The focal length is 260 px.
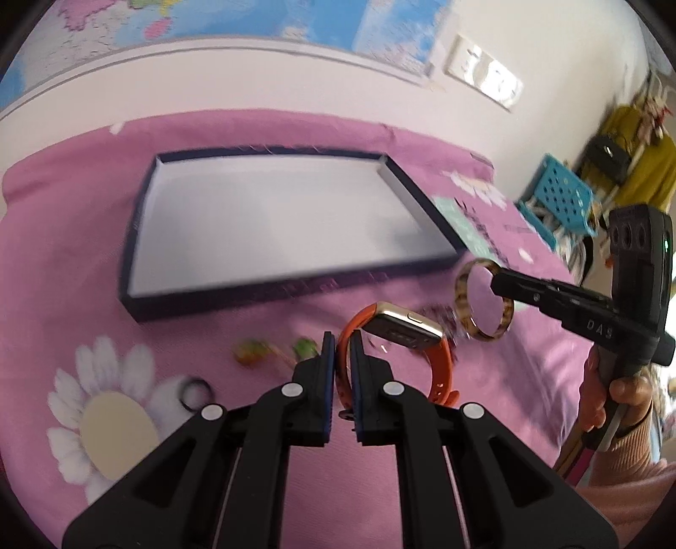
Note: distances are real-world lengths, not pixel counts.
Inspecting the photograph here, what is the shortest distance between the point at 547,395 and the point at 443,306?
16.7 cm

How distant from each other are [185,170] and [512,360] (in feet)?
1.305

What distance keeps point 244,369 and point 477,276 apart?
0.841 feet

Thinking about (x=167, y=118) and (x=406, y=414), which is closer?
(x=406, y=414)

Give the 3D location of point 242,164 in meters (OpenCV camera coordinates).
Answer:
(-0.111, -0.123, 0.263)

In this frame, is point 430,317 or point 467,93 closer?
point 430,317

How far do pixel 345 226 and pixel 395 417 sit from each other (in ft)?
0.678

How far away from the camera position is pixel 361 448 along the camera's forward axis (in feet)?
0.436

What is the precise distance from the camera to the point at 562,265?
0.391 metres

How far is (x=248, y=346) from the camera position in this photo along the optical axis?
15.0 cm

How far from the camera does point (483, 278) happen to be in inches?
10.70

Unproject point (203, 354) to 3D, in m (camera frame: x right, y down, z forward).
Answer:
(-0.087, 0.052, 0.143)

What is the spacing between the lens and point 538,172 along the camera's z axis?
2.225ft

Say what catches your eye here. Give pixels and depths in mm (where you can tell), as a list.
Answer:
- dark ring (194, 392)
- small green-and-yellow ornament (253, 352): 148 mm
- pink daisy-print bedspread (76, 262)
- bangle (464, 291)
- shallow navy box lid (135, 236): 151 mm
- smartwatch (402, 330): 128 mm

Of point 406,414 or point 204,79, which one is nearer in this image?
point 406,414

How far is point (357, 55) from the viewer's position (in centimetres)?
28.5

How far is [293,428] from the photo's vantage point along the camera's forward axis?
64 millimetres

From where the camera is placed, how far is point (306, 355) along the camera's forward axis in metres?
0.160
